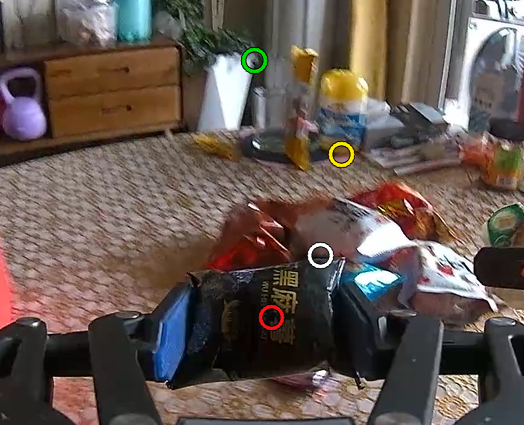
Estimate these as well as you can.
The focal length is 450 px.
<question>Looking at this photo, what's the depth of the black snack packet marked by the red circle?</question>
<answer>0.127 m</answer>
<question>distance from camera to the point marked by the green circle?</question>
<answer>1.717 m</answer>
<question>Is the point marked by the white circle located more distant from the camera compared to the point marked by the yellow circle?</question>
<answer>no</answer>
